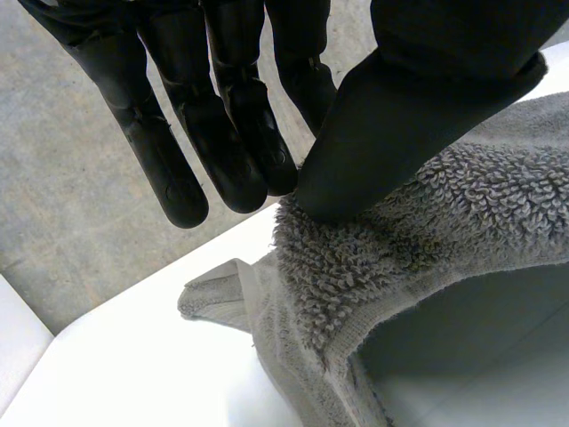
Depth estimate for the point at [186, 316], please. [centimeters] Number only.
40.5
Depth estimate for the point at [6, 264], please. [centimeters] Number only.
57.7
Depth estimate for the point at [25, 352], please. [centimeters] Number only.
51.6
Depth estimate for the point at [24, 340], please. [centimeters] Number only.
53.0
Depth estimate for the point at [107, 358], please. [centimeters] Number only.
41.1
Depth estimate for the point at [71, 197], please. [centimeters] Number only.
58.8
